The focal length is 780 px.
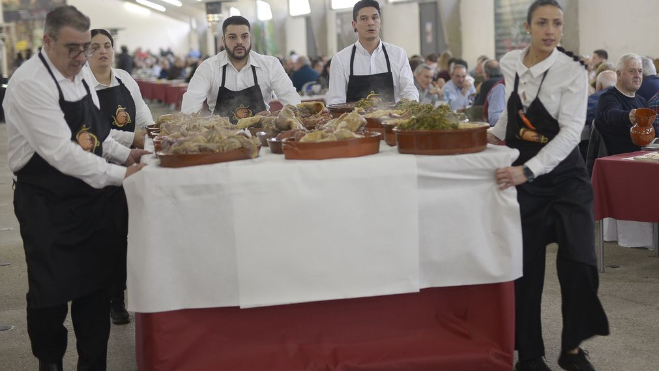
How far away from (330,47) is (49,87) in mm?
19769

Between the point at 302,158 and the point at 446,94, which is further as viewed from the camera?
the point at 446,94

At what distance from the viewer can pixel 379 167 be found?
267cm

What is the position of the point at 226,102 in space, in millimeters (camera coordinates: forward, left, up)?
(4414, 578, 469)

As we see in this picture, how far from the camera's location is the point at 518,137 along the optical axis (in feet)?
9.71

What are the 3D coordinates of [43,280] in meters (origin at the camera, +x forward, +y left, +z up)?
(2.80, 1.01, -0.34)

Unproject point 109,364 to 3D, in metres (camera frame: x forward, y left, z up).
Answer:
(3.48, 0.96, -0.78)

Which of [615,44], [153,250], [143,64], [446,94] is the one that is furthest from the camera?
[143,64]

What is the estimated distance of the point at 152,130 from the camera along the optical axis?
3776mm

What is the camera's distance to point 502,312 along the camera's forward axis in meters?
2.87

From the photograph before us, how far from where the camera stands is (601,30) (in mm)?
11883

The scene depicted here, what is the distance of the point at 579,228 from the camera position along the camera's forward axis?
9.37 ft

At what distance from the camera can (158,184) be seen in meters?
2.59

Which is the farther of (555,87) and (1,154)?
(1,154)

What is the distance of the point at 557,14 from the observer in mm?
2831

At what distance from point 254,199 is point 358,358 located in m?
0.73

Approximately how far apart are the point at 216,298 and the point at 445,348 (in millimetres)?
875

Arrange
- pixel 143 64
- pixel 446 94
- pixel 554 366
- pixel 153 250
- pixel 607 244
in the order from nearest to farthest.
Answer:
pixel 153 250 < pixel 554 366 < pixel 607 244 < pixel 446 94 < pixel 143 64

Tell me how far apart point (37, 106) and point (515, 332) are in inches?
76.7

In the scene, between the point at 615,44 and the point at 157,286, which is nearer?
the point at 157,286

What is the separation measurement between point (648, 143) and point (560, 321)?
1.45 meters

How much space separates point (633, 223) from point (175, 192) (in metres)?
3.58

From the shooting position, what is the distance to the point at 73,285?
2.84 metres
